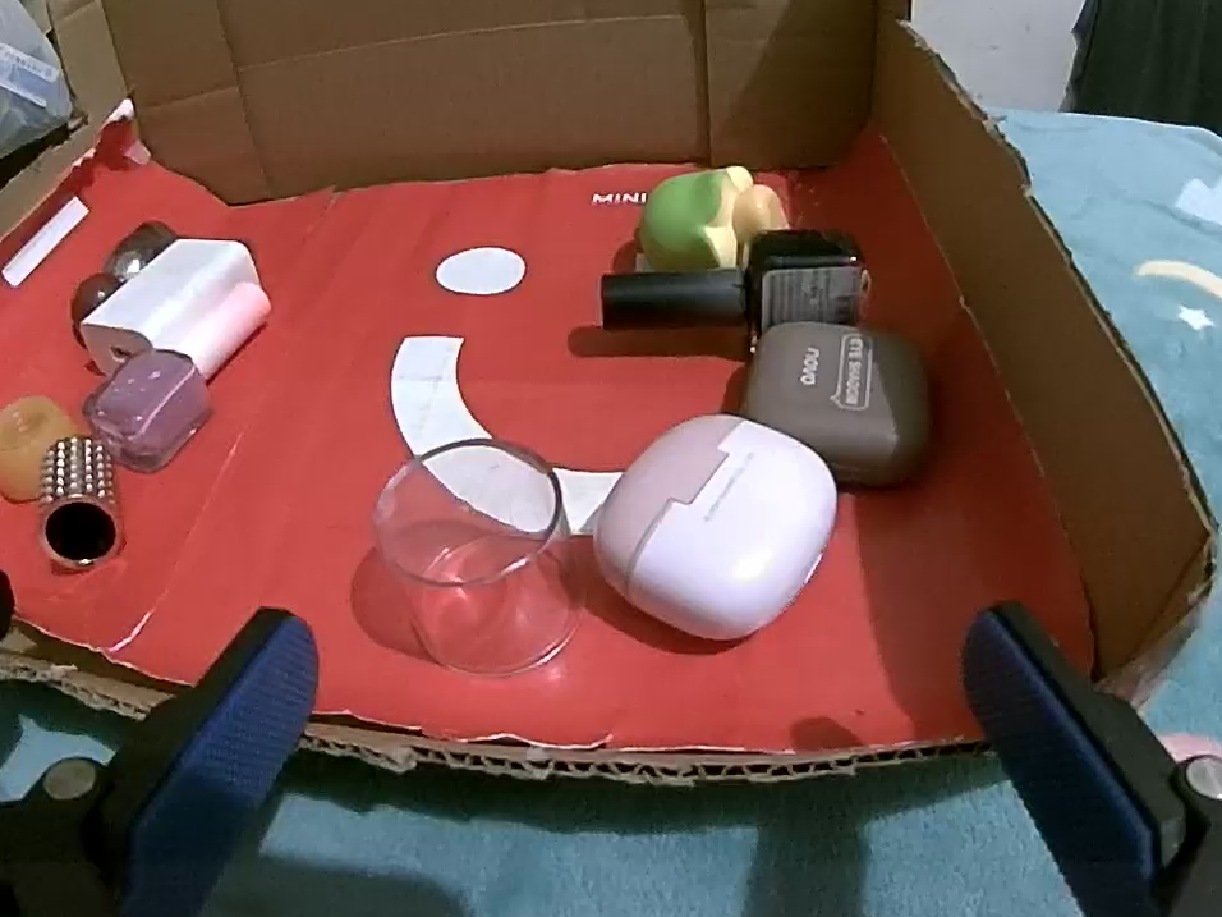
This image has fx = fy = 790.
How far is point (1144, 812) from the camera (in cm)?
5.8
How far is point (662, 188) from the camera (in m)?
0.259
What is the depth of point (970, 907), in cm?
11.2
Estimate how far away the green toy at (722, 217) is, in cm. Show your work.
Physical size ~ 4.8 cm
Endpoints: (640, 230), (782, 209)
Size in pixels = sqrt((782 - 640)**2 + (230 - 209)**2) = 144 px
Depth = focal length * physical size / size in pixels = 790 * 4.8 / 144 = 26.3 cm
